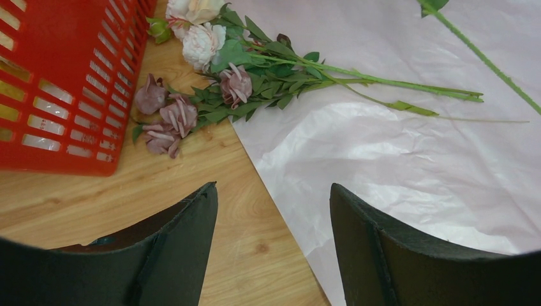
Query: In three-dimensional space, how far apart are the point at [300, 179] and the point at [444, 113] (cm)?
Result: 21.7 cm
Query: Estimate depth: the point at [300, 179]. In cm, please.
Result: 35.4 cm
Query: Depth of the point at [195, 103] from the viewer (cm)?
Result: 36.2 cm
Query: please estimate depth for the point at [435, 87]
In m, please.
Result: 0.374 m
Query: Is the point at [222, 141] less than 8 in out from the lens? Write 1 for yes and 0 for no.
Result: 0
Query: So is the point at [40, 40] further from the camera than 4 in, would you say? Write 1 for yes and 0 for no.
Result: 1
